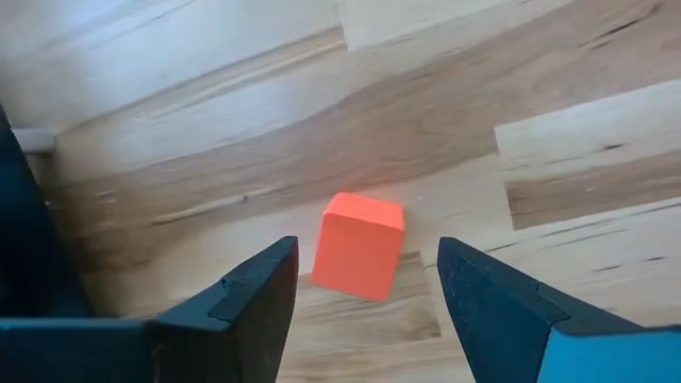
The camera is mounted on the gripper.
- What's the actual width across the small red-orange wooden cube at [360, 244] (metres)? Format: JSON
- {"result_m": 0.03}
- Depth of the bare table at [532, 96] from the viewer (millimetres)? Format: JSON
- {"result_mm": 131}
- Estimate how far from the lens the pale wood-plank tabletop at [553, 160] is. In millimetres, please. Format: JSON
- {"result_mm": 135}
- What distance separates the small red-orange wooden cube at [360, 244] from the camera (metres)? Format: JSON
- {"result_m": 0.12}
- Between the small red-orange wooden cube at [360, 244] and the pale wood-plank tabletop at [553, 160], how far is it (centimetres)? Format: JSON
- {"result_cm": 8}
